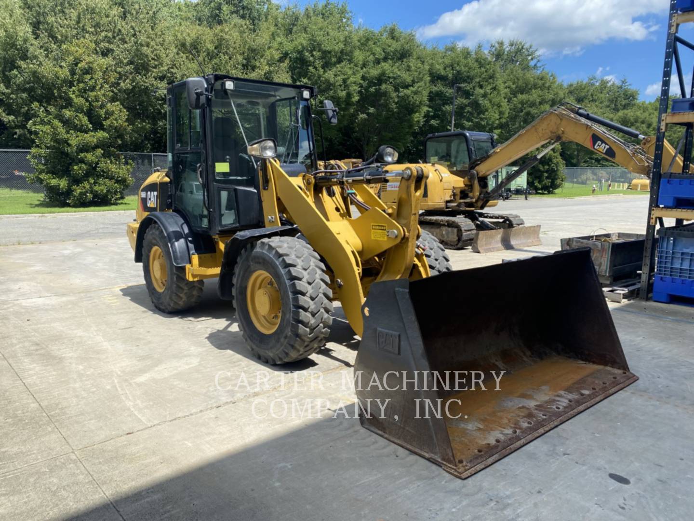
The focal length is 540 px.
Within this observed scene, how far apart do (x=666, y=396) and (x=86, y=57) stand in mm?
23811

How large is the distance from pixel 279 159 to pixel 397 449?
12.5 feet

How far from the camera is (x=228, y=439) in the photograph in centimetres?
366

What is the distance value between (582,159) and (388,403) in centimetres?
6055

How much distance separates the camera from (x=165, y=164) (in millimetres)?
25984

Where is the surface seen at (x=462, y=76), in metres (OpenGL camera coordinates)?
(7.56, 12.01, -35.50)

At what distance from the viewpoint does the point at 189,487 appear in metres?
3.11

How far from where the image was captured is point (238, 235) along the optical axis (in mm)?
5309

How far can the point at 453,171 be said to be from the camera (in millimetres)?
14836

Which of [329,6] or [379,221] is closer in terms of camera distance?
[379,221]

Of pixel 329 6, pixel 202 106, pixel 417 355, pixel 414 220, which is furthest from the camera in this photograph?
pixel 329 6

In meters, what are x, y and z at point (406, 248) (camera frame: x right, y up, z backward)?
(0.52, 0.10, -4.82)

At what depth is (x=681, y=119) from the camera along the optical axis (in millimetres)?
7184

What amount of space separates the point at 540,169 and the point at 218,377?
126 ft

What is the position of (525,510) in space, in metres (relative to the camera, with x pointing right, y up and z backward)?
(0.95, -1.34, -2.90)

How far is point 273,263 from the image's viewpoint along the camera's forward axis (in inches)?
189

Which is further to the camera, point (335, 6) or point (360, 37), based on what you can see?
point (335, 6)

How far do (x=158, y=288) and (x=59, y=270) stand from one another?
12.7ft

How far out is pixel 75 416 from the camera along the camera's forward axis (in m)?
4.02

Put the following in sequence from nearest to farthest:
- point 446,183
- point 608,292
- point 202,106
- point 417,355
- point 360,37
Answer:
point 417,355 → point 202,106 → point 608,292 → point 446,183 → point 360,37

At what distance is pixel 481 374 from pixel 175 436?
236 centimetres

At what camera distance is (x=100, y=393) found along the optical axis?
4441 millimetres

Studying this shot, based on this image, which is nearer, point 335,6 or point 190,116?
point 190,116
